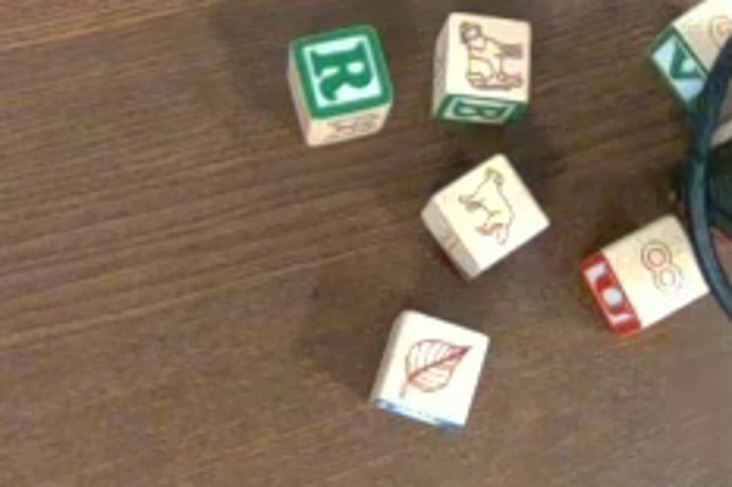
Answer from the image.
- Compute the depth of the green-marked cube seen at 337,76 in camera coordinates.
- 34.8 centimeters
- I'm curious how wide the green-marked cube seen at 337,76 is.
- 3.2 centimeters
